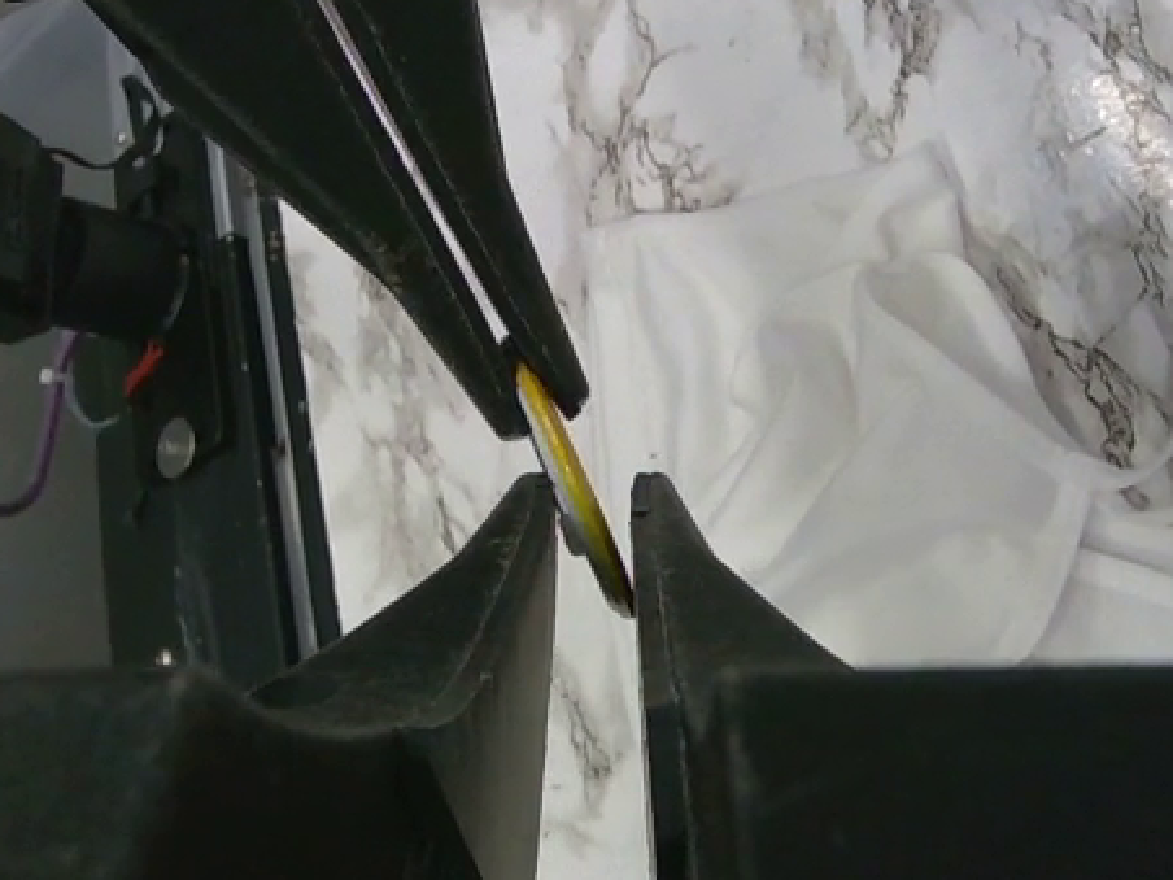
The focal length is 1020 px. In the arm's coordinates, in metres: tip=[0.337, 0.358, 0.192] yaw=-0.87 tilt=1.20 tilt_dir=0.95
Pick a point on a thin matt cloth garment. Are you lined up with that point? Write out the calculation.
Thin matt cloth garment: pixel (805, 349)
Where the gripper would land if it went straight down: (909, 550)
Error right in the picture ~ -0.032 m
Error up in the picture ~ 0.063 m
Picture right, in the arm's axes = (cos(yaw), sin(yaw)) = (cos(-0.87), sin(-0.87)) = (0.645, -0.764)
Picture up, in the arm's axes = (-sin(yaw), cos(yaw)) = (0.764, 0.645)
Move = error right * picture right + error up * picture up = -0.032 * (0.645, -0.764) + 0.063 * (0.764, 0.645) = (0.027, 0.065) m
Goal = tip + move = (0.337, 0.358) + (0.027, 0.065) = (0.364, 0.423) m
Length of the move = sqrt(0.027**2 + 0.065**2) = 0.070 m
Lined up (within 0.02 m)? 0.070 >= 0.02, so no
